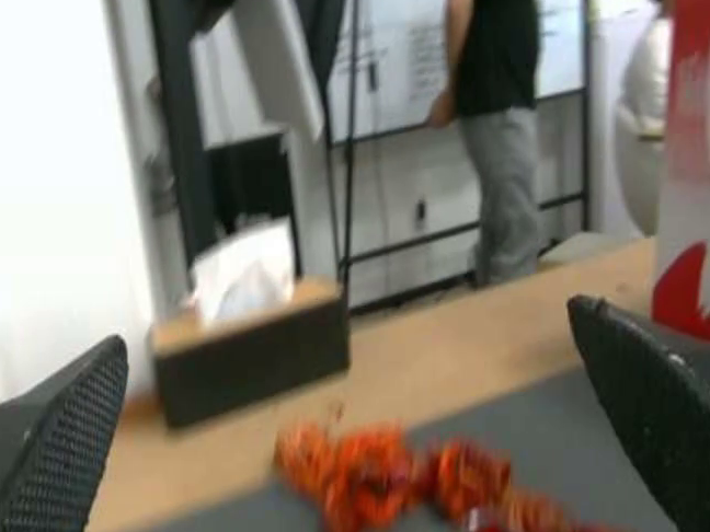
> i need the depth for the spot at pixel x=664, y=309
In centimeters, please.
Approx. 48.0 centimeters
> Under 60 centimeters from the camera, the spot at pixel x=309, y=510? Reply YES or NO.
YES
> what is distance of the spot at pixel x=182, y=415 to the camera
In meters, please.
Approx. 0.558 meters
